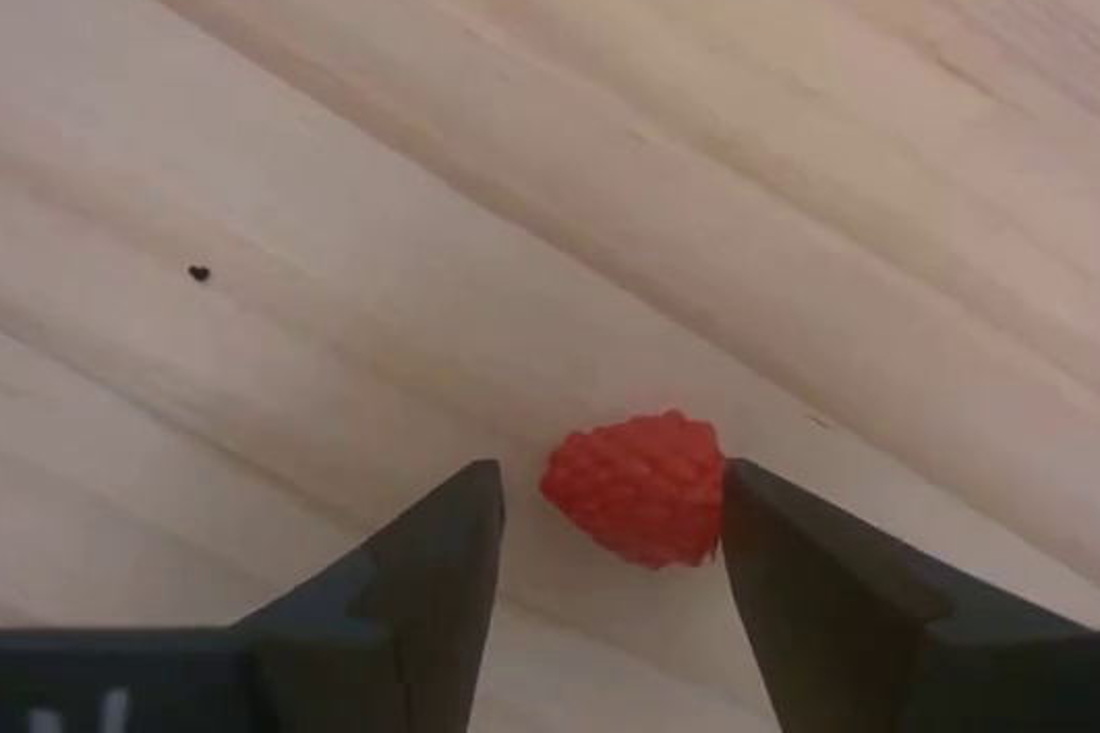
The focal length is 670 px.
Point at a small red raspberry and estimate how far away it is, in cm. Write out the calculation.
Pixel: (632, 487)
Edges: (541, 489), (721, 489)
Apparent size = 721 − 541 = 180 px
True size ≈ 2.7 cm
Distance from the camera = focal length × true size ÷ apparent size = 670 × 2.7 ÷ 180 = 10.1 cm
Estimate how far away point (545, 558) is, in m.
0.109
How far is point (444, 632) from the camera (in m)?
0.070
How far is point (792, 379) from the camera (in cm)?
11.1
